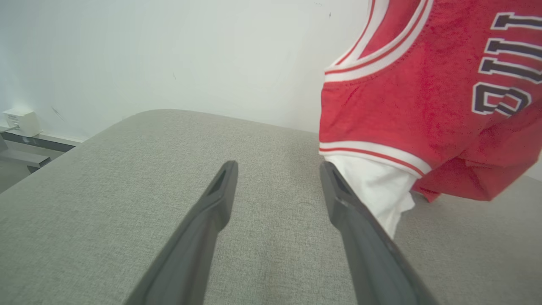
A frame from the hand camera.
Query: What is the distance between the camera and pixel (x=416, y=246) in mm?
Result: 225 mm.
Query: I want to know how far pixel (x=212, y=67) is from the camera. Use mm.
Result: 582 mm.
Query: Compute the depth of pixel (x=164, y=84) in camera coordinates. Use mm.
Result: 613 mm.
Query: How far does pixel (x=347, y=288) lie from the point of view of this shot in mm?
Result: 180 mm.
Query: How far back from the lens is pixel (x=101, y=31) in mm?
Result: 552 mm.
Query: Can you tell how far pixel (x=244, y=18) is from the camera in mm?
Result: 518 mm.
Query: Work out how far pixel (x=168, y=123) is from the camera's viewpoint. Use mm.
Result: 395 mm.
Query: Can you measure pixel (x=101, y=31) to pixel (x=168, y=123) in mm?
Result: 433 mm.
